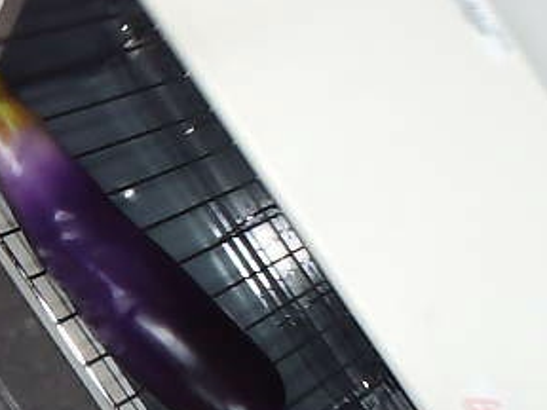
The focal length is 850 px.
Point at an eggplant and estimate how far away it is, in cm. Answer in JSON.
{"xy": [166, 331], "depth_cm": 37.7}
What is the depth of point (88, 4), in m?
0.45
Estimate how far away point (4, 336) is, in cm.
44.4
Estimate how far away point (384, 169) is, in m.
0.36
